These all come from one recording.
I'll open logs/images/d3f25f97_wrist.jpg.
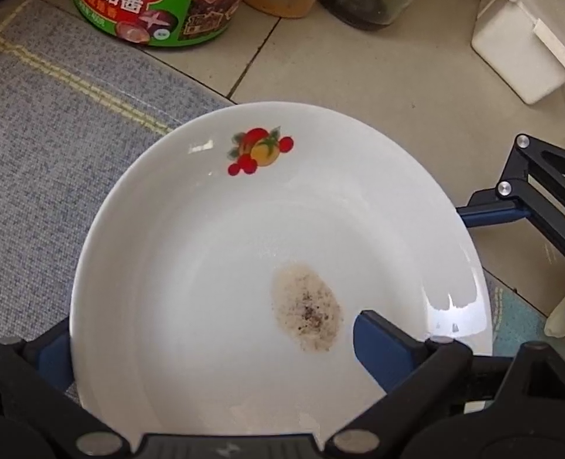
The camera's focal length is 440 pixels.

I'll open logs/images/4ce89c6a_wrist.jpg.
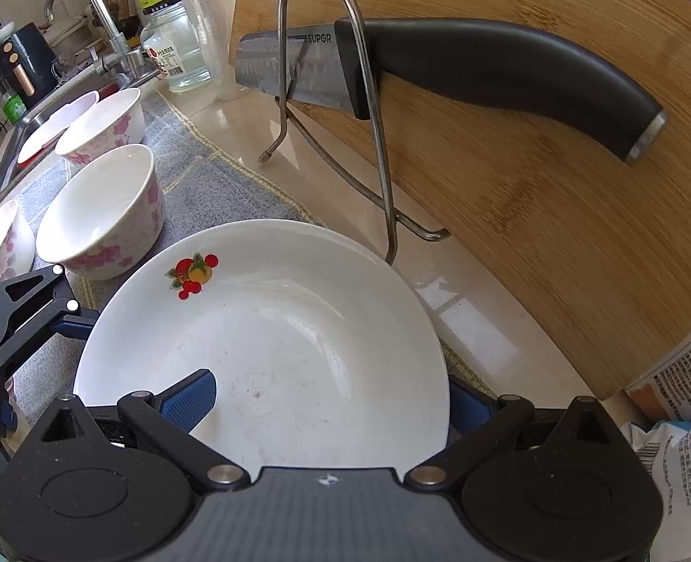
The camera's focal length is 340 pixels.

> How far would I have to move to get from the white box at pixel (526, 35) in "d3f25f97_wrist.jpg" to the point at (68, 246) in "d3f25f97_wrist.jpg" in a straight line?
Best guess: 35.1 centimeters.
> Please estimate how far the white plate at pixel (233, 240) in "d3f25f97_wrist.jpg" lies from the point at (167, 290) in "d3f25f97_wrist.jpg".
It's about 3.4 centimeters.
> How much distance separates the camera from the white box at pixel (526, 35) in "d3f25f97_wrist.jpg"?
Estimated at 28.8 centimeters.
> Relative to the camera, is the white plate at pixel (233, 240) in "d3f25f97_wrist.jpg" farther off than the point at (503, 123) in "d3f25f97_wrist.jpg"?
No.
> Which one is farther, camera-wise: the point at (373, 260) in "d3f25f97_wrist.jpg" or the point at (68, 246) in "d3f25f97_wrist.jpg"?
My answer is the point at (373, 260) in "d3f25f97_wrist.jpg".
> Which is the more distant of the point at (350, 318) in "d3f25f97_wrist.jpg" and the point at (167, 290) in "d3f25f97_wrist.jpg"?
The point at (350, 318) in "d3f25f97_wrist.jpg" is further.
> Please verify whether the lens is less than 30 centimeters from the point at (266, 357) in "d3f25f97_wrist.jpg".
Yes.
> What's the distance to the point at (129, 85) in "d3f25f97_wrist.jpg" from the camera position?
That's 18.0 centimeters.
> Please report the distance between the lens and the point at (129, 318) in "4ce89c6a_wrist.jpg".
Depth: 13.4 centimeters.
